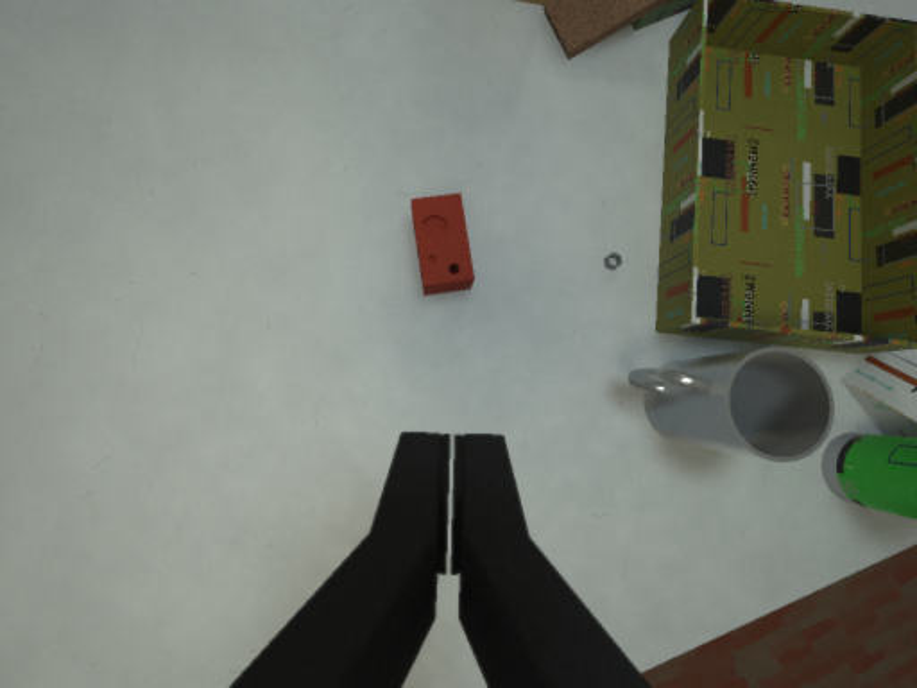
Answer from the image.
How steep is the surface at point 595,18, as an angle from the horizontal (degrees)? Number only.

18

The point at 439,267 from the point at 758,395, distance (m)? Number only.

0.262

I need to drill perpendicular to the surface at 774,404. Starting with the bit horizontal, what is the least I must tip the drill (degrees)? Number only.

0

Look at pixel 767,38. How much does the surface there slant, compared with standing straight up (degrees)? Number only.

0

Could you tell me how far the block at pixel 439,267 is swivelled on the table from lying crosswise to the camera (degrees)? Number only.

81

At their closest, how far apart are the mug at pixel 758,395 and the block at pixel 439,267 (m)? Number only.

0.137

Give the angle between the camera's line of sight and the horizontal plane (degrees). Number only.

83

